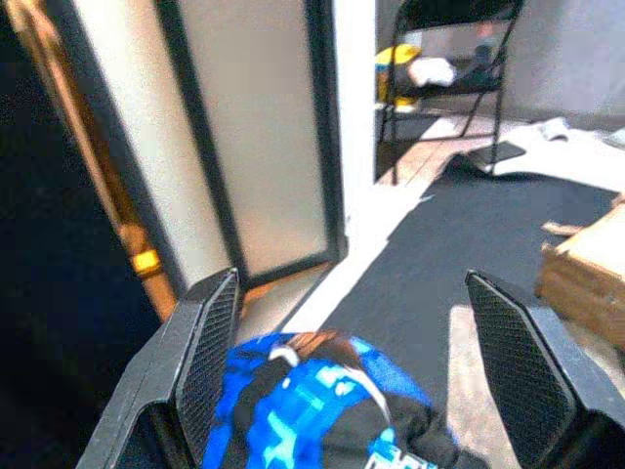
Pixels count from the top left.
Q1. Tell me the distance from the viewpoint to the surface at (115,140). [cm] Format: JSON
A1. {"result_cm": 70.0}

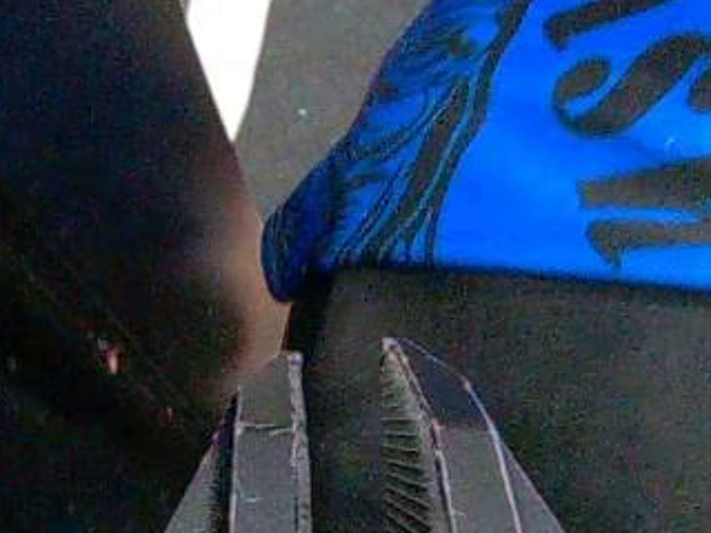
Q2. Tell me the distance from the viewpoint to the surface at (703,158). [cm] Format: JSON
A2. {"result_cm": 17.0}

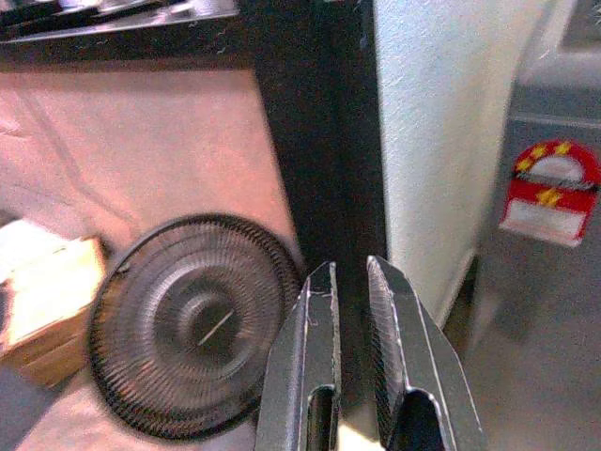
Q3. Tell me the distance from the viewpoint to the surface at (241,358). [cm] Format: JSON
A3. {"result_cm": 60.1}

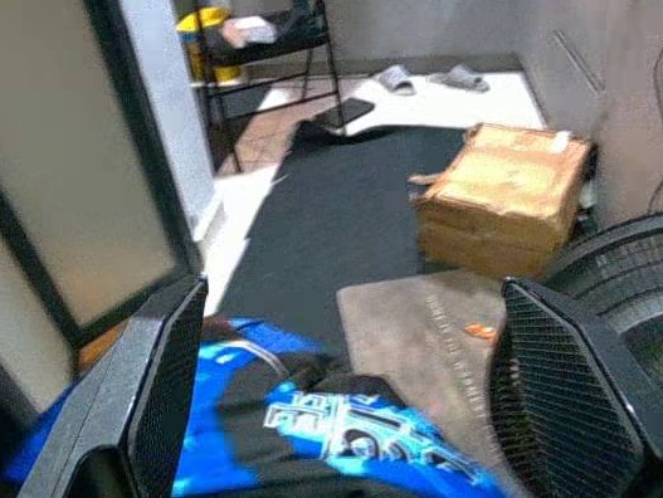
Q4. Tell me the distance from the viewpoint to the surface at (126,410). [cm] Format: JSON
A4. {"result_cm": 7.1}

